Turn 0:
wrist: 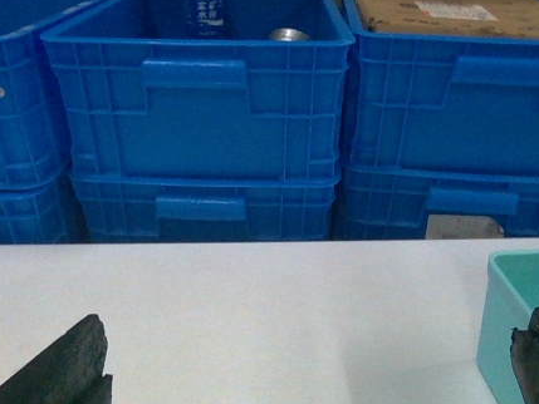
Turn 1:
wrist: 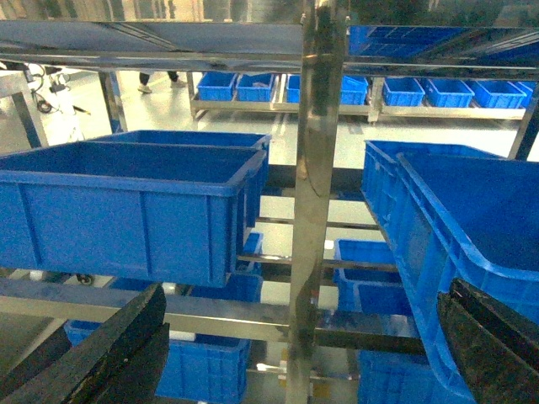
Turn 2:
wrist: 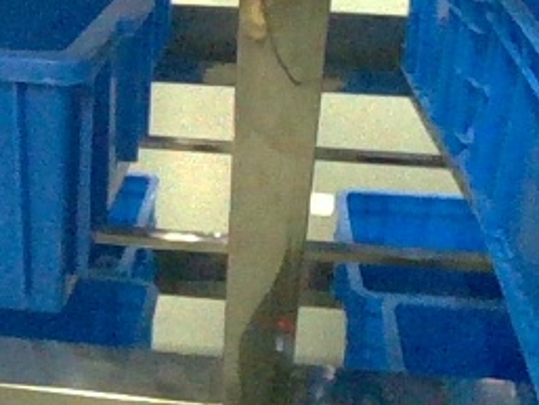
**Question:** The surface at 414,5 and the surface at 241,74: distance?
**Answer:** approx 72.8cm

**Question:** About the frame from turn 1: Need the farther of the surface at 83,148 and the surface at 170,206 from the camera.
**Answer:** The surface at 83,148 sits farther back.

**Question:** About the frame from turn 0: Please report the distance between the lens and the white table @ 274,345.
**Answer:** It's roughly 43.4cm from the lens.

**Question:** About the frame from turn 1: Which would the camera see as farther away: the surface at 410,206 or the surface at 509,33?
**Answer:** Looks like the surface at 410,206.

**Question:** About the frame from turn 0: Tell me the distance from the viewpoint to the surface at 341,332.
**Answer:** It's roughly 44.8cm from the lens.

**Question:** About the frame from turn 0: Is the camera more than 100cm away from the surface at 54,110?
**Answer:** nope

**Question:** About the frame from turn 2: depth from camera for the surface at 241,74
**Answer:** 36.3cm.

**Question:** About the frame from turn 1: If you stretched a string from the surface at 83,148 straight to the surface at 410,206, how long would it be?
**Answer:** 75.5cm

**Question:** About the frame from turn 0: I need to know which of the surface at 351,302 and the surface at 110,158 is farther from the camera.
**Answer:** The surface at 110,158 is further away.

